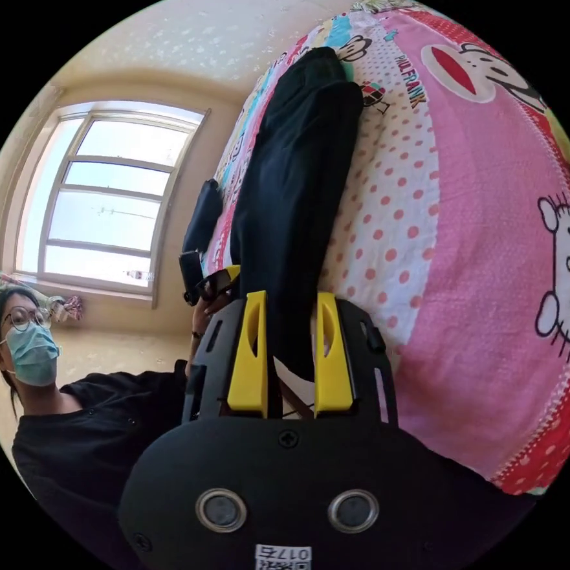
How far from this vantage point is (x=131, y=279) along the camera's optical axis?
4.247ft

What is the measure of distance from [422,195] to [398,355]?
0.11 m

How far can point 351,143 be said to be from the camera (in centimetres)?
15.9

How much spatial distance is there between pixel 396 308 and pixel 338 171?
0.480 feet

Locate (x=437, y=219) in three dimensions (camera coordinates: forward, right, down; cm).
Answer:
(8.9, 9.9, -4.5)

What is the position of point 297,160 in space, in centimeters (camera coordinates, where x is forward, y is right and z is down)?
(17.5, 1.3, -13.9)

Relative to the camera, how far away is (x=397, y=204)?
0.383 ft

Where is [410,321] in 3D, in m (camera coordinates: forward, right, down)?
(0.096, 0.079, 0.021)

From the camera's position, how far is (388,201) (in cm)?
12.4

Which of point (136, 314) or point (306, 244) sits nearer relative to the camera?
point (306, 244)

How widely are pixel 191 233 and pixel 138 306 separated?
1159 millimetres

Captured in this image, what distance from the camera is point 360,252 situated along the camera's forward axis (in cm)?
14.0

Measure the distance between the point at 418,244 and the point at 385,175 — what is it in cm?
7.5

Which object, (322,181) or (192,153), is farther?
(192,153)

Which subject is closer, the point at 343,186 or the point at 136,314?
the point at 343,186

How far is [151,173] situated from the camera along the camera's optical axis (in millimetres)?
1249

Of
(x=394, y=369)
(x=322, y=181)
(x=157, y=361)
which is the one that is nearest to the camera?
(x=394, y=369)

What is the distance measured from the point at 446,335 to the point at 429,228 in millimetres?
68

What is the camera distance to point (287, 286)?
16.8 centimetres

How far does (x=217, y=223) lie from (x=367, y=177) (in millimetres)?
655

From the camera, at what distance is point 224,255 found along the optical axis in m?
0.44

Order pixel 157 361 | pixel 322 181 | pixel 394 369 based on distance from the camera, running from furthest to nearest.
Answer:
pixel 157 361
pixel 322 181
pixel 394 369

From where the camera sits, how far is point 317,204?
165 mm
